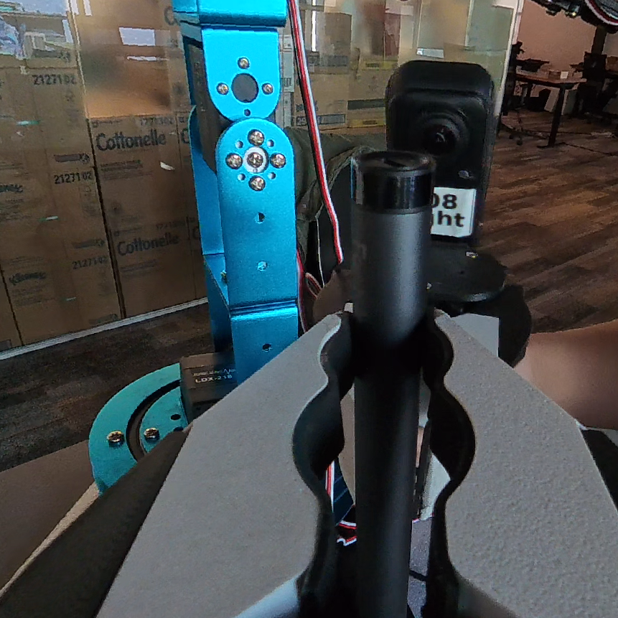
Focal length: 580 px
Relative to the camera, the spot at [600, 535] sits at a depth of 0.068m.
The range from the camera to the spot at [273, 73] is 0.194m.
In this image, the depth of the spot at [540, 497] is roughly 0.075m.
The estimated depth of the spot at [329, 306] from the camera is 0.251m.
